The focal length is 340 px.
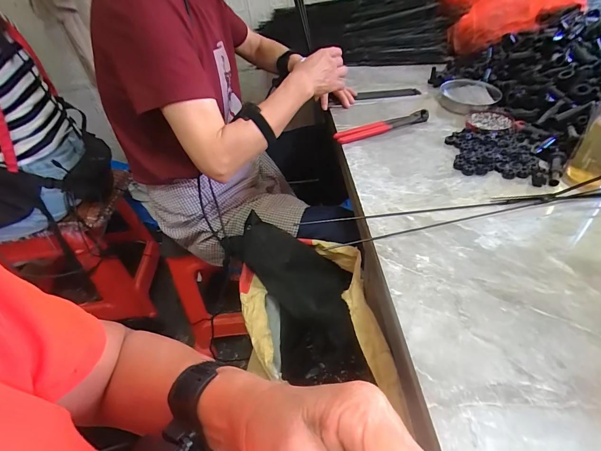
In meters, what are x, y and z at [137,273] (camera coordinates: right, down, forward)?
(-0.623, 0.184, 1.280)

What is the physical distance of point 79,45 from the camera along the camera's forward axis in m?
1.248

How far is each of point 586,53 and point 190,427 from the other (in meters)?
0.885

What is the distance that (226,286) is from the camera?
1337 millimetres

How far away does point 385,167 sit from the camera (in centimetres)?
58.4

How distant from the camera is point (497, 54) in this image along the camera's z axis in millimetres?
798

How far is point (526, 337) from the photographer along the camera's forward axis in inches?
13.09

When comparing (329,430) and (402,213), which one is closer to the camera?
(329,430)

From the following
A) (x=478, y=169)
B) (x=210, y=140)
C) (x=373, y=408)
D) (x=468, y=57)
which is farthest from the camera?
(x=468, y=57)

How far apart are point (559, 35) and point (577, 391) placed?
0.777 m

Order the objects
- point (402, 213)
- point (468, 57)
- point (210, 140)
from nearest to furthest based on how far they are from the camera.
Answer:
point (402, 213) → point (210, 140) → point (468, 57)

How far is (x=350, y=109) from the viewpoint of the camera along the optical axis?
769mm

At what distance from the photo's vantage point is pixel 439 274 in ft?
1.314

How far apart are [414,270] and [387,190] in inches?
6.49

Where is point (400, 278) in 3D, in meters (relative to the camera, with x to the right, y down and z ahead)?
(0.120, 0.064, 0.401)

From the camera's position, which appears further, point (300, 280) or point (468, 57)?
point (468, 57)

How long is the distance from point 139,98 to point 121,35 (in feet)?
0.318

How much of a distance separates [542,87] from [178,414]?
79.6 centimetres

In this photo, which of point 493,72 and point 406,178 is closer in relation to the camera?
point 406,178

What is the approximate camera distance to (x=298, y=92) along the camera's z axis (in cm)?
61.9

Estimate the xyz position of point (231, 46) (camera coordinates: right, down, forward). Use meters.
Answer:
(-0.168, -0.438, 0.821)

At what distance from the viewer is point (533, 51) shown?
0.741 meters

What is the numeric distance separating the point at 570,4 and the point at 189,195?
1.041 meters
